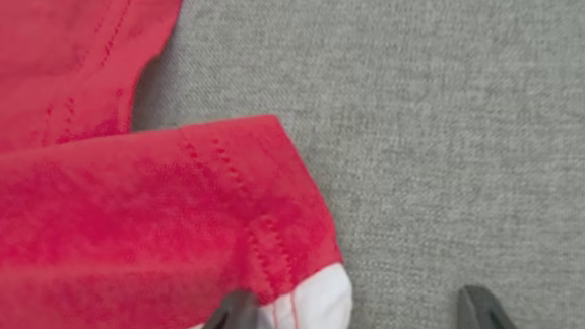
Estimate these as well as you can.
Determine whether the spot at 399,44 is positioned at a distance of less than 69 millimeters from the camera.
no
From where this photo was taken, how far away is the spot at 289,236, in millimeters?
100 millimeters
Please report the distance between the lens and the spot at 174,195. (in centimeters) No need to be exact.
10 centimeters
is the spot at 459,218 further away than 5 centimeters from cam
yes
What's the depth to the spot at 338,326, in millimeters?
88 millimeters
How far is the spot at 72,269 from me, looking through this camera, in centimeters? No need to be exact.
10 centimeters
